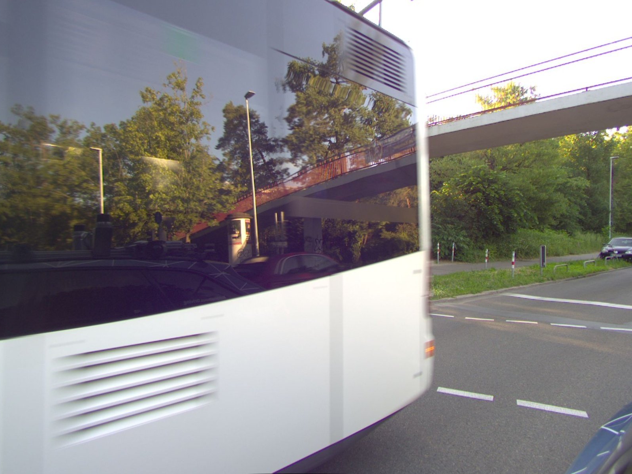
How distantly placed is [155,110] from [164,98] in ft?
0.19

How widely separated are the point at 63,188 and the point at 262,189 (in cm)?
88

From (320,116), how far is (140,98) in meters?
0.98

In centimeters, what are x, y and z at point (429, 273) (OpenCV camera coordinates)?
(393, 123, 1395)

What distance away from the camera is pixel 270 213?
185 cm

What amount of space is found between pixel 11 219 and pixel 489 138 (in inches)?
701

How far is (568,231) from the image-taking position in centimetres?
3282

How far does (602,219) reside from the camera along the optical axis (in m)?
37.2

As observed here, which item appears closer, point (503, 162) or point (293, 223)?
point (293, 223)

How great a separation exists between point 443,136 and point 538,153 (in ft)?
76.7

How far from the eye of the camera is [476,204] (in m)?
21.5

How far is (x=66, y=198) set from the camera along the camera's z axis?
4.02 ft

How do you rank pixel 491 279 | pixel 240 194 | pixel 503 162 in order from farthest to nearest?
1. pixel 503 162
2. pixel 491 279
3. pixel 240 194

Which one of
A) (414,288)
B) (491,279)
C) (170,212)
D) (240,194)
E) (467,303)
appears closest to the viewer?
(170,212)

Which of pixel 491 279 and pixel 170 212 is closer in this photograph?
pixel 170 212

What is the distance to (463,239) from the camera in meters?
19.8

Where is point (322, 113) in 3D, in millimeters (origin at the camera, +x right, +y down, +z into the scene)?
(28, -618, 2034)

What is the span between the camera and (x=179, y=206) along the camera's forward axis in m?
1.72

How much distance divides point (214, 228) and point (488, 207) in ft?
70.3

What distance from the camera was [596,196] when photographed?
39.0m

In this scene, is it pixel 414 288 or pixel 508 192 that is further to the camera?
pixel 508 192

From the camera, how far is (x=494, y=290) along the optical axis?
10.9 metres

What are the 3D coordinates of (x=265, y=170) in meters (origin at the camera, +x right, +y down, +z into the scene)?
(-0.25, -0.31, 1.89)
